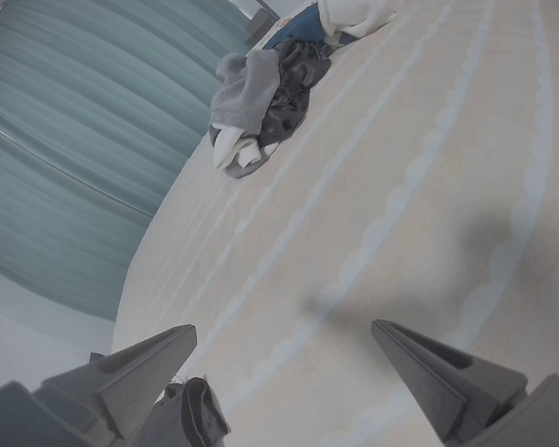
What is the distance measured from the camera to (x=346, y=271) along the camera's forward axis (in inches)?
5.08

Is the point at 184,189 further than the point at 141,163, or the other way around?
the point at 141,163

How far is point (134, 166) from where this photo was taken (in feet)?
4.043

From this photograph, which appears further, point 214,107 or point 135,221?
point 135,221

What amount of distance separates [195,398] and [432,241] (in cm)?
24.0

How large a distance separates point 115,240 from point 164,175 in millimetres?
776

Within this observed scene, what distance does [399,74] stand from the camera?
0.169 meters

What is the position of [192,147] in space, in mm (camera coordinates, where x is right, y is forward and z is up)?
(-657, 1355, 582)

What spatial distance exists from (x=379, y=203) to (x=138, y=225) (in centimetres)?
184.7

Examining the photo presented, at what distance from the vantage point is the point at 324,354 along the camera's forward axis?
0.365 feet

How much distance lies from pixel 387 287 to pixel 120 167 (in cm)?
172.8

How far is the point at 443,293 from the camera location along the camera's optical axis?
0.081m

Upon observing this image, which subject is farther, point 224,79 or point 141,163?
point 141,163

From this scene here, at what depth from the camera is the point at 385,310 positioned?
0.099 m

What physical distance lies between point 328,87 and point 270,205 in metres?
0.211

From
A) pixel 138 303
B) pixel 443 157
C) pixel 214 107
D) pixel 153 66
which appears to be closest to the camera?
pixel 443 157

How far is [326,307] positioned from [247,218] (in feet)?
0.522

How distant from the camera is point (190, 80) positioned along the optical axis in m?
1.109

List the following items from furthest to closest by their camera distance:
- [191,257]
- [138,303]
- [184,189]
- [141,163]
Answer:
1. [141,163]
2. [184,189]
3. [138,303]
4. [191,257]

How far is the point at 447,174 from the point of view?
0.103m

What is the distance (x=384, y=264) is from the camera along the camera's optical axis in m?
0.112

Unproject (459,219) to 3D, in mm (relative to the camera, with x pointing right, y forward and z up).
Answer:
(105, 88, 3)

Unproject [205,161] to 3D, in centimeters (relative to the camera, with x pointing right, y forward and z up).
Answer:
(-25.2, 63.1, 21.4)
